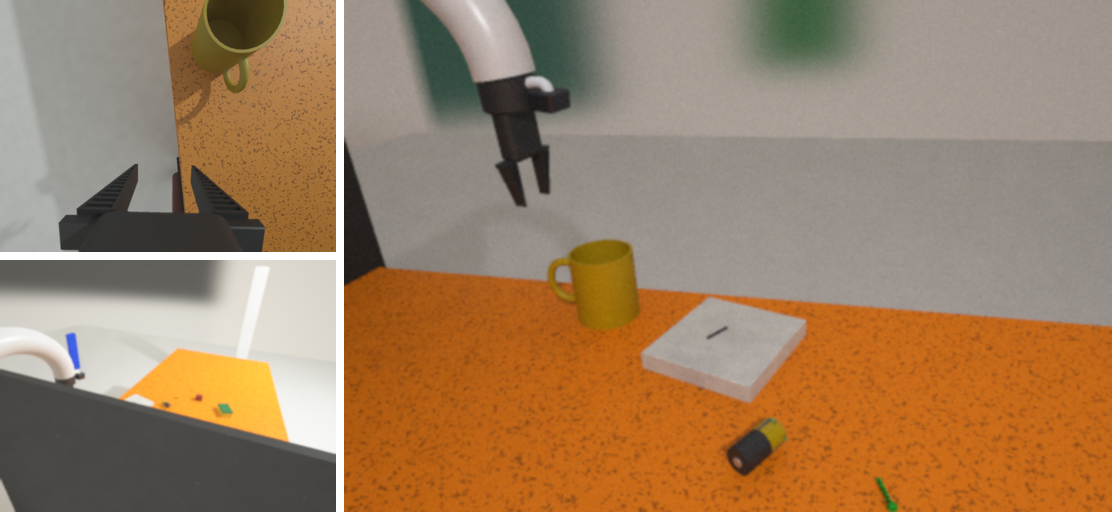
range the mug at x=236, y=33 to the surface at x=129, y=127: 881mm
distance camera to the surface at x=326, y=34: 221mm
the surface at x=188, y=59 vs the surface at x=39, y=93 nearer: The surface at x=188, y=59
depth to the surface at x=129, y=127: 1006mm
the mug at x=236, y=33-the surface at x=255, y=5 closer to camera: The surface at x=255, y=5
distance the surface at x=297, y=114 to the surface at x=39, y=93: 1331mm
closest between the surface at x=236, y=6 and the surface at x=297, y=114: The surface at x=236, y=6
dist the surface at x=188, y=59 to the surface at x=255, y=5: 99mm
